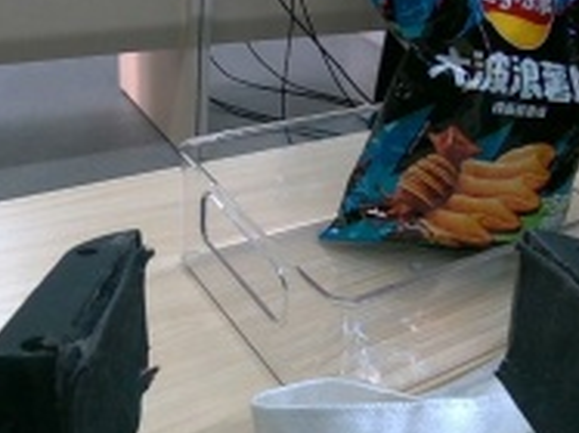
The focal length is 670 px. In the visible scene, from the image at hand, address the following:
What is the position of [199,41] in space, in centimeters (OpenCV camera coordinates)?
(-22.1, -42.9, 166.3)

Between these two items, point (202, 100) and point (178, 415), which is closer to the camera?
point (178, 415)

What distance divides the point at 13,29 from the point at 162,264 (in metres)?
1.214

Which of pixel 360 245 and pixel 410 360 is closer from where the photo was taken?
pixel 410 360

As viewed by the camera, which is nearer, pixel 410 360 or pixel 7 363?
pixel 7 363

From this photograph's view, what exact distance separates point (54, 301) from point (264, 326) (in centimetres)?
27.8

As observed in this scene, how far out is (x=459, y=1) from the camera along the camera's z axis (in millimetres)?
346

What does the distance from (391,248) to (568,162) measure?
11.7 cm

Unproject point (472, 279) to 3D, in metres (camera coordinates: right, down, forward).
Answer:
(0.087, 0.030, 0.322)

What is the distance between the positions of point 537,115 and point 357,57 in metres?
1.783

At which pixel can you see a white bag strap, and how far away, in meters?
(366, 428), 0.187 meters

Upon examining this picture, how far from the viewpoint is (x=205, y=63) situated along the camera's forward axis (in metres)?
1.702

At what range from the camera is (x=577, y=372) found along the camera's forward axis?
85mm

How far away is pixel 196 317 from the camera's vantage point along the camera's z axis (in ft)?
1.195

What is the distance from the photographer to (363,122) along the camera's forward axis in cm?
41.9

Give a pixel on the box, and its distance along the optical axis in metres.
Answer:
(385,292), 0.273 metres

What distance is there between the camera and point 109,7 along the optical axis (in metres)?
1.509

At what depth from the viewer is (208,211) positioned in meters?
0.367

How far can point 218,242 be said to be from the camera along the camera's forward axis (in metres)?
0.390
